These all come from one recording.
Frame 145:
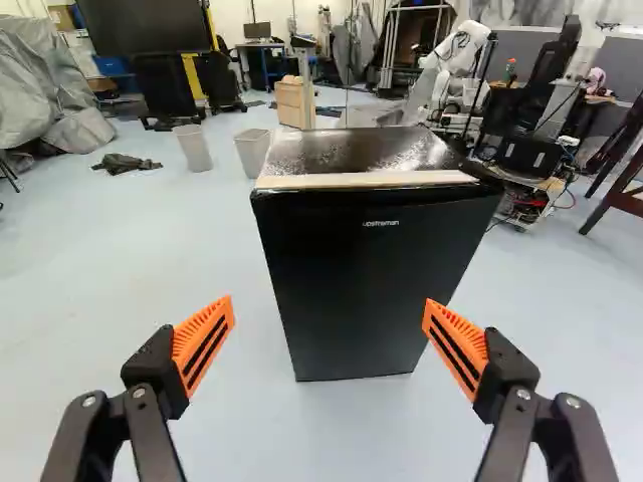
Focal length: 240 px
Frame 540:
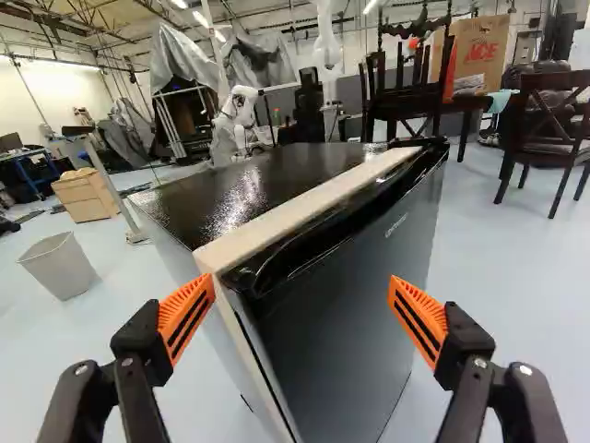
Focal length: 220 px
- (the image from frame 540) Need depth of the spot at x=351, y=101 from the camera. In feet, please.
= 10.4
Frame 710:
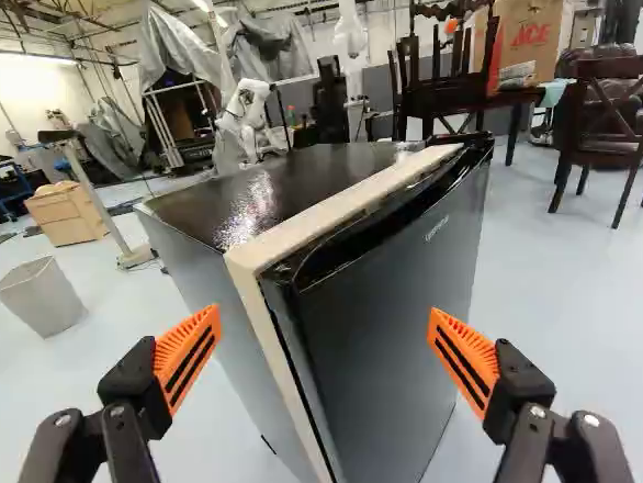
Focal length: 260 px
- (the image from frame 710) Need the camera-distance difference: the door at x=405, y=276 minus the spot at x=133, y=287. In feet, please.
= -5.0
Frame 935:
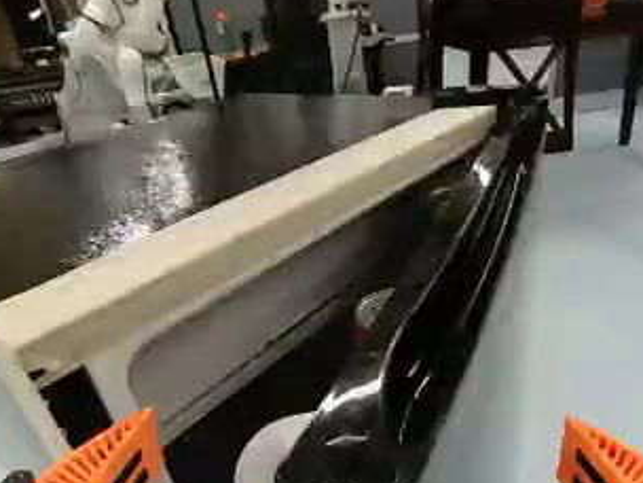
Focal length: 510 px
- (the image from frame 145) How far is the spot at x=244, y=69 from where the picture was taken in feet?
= 20.3
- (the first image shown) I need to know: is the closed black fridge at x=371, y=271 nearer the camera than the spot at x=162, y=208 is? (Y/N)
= Y.
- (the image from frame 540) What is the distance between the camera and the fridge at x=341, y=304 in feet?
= 0.9
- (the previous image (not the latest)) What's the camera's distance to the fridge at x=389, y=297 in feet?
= 1.0
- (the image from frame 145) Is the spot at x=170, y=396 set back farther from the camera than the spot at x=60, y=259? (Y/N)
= N.
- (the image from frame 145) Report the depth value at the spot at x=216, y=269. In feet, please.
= 4.6
